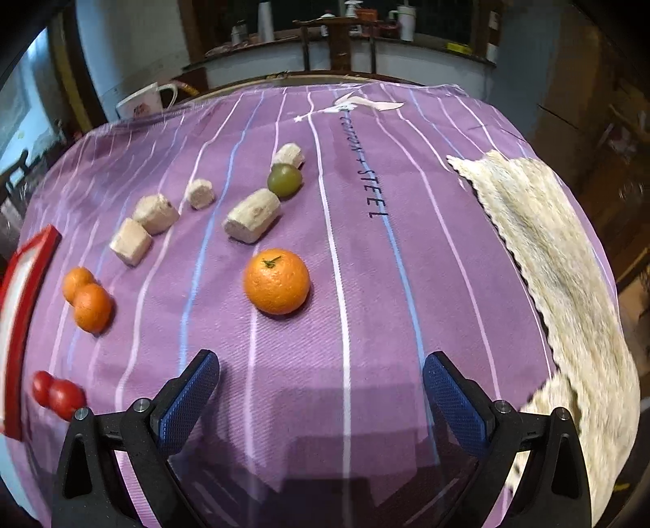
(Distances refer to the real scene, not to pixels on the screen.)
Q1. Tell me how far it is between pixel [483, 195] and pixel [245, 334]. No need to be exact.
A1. 8 inches

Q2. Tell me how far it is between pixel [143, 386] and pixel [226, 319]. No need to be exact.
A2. 3 inches

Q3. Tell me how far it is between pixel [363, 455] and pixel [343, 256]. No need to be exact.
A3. 4 inches

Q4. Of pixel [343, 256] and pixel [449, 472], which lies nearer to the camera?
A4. pixel [449, 472]

